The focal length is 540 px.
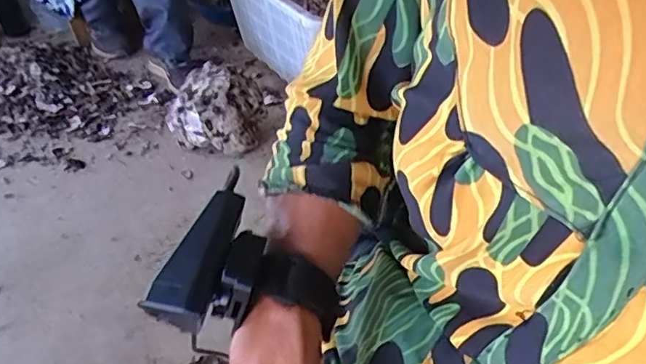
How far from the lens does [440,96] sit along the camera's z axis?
0.716 feet

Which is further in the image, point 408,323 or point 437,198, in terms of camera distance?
point 408,323

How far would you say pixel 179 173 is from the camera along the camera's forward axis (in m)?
1.187

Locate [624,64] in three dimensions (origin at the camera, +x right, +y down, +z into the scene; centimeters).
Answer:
(8.6, -3.3, 15.1)

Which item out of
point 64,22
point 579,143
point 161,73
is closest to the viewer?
point 579,143

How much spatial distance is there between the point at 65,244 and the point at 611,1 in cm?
108.4

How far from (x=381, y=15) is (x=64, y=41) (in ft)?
5.694

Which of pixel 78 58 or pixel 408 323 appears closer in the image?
pixel 408 323

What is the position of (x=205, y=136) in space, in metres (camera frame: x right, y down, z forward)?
(-0.252, -0.098, 1.180)

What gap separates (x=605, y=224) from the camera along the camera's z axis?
17.0cm

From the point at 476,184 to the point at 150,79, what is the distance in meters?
1.460

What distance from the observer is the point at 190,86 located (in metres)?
1.226

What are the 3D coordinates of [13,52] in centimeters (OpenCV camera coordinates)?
(-86.5, -36.2, 156.9)

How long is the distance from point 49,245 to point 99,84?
1.955 ft

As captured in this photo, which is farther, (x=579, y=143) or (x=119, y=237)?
(x=119, y=237)

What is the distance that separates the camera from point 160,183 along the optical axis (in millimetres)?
1160

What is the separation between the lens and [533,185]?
0.613 feet

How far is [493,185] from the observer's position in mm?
199

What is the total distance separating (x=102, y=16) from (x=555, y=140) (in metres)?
1.706

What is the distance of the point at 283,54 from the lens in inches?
53.62

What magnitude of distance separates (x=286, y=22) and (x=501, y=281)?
1087 mm

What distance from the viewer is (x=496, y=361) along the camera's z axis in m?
0.228

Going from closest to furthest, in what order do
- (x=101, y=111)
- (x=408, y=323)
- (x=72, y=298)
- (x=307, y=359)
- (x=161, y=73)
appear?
(x=307, y=359) → (x=408, y=323) → (x=72, y=298) → (x=101, y=111) → (x=161, y=73)
